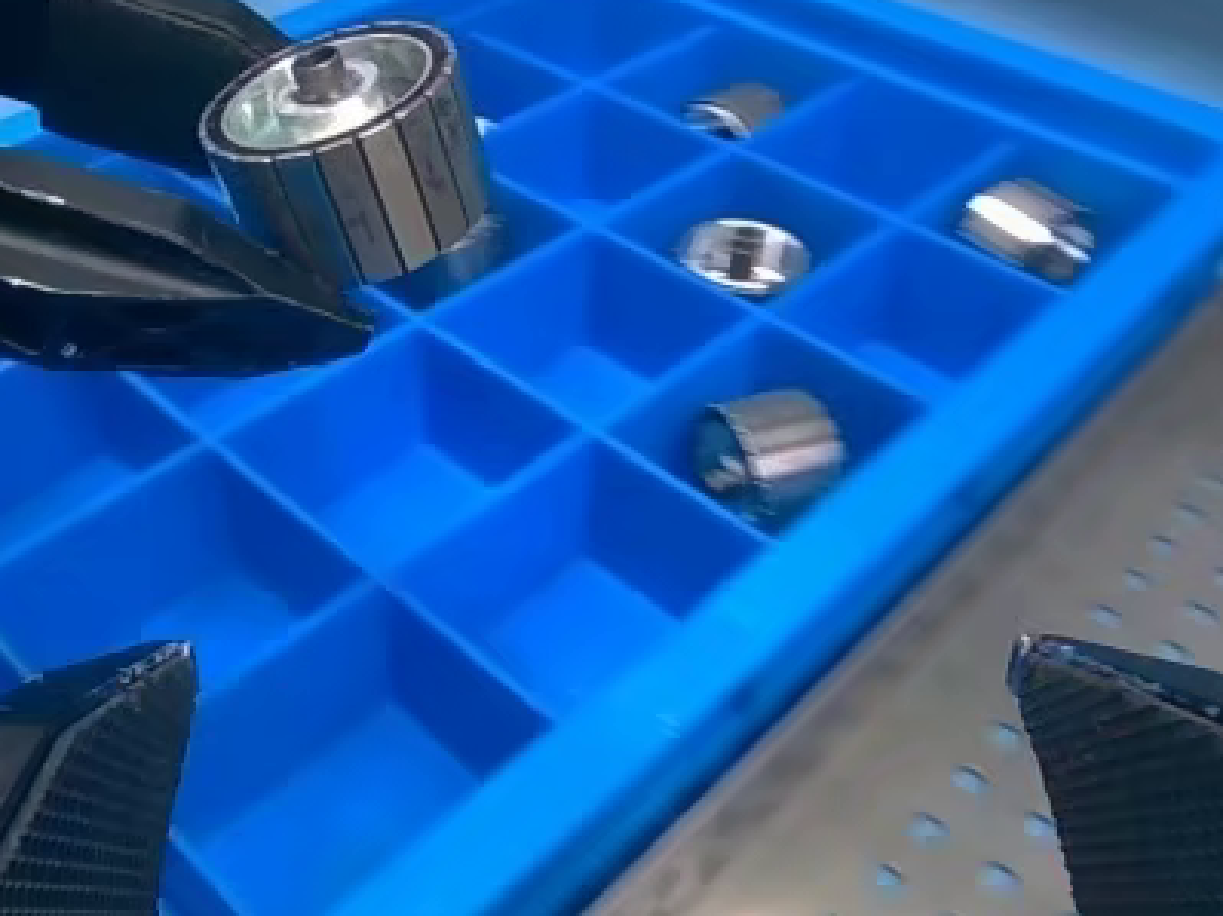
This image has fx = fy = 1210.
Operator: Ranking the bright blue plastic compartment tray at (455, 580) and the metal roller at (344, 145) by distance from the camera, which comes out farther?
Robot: the bright blue plastic compartment tray
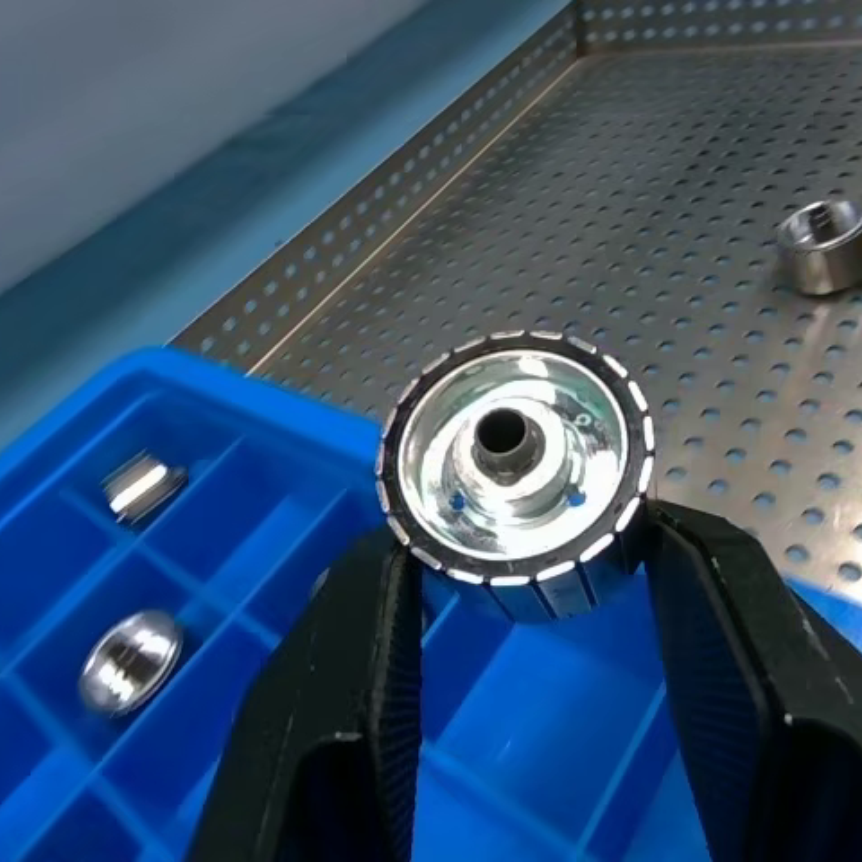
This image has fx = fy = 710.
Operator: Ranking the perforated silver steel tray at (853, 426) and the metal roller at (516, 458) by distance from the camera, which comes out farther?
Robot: the perforated silver steel tray
